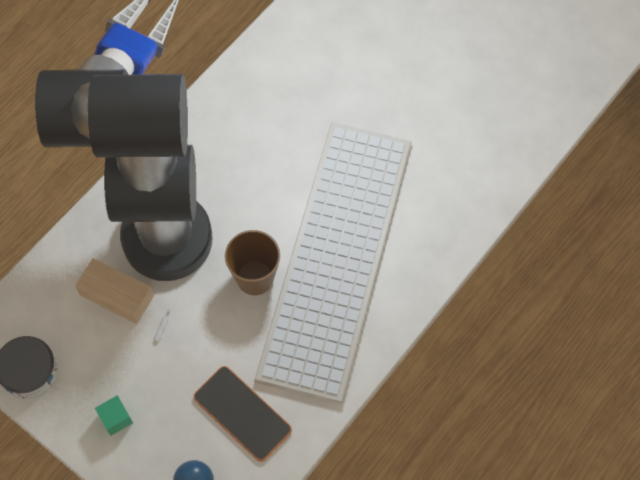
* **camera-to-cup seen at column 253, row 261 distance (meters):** 1.8
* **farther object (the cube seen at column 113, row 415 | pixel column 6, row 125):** pixel column 6, row 125
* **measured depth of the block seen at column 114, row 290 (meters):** 1.7
